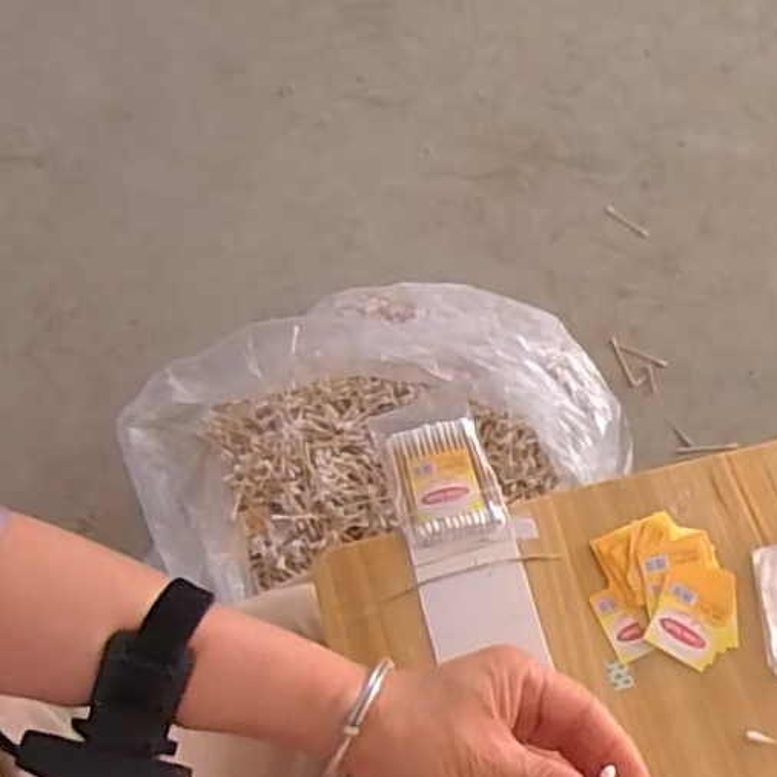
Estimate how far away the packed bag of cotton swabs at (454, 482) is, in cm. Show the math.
Endpoints: (434, 422), (457, 542)
Physical span ≈ 7.1 cm
Apparent span = √((457 - 434)² + (542 - 422)²) = 122 px
Focal length ≈ 860 px
Distance = focal length · physical span / apparent span = 860 · 7.1 / 122 = 50.0 cm
